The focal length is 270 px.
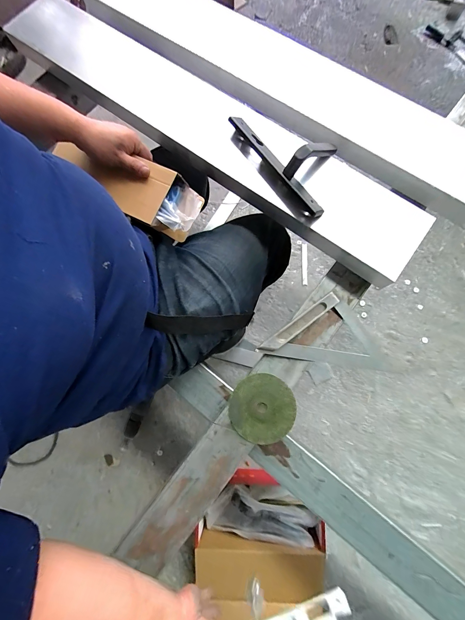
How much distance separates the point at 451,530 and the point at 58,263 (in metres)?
1.181

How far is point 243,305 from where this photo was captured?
1.727ft

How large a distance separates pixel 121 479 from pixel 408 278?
1.161 meters

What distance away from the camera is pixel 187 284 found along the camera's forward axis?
0.457 meters

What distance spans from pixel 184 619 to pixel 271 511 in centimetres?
44.4

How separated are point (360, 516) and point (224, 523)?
42.5cm

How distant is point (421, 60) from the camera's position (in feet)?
3.684

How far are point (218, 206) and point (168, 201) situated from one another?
2.004ft

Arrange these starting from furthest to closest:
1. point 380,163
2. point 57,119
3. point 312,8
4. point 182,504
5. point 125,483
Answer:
point 312,8
point 125,483
point 380,163
point 182,504
point 57,119

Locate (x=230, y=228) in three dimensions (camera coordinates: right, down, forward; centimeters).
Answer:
(-0.4, -16.9, 54.2)

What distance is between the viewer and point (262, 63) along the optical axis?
60.0 centimetres

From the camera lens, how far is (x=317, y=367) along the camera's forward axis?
0.898 m

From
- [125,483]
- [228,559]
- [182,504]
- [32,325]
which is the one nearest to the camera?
[32,325]

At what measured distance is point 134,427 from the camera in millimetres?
855

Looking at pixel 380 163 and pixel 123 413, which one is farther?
pixel 123 413

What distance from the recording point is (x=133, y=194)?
44.7cm

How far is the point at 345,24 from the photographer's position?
1.162 metres

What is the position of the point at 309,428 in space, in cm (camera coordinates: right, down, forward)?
(24.7, 37.3, 85.9)

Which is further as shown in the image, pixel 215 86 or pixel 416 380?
pixel 416 380

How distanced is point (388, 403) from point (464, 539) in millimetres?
405

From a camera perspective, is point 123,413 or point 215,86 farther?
point 123,413

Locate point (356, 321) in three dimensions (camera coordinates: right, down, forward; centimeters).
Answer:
(23.4, 2.1, 49.8)

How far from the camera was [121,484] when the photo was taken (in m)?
0.852
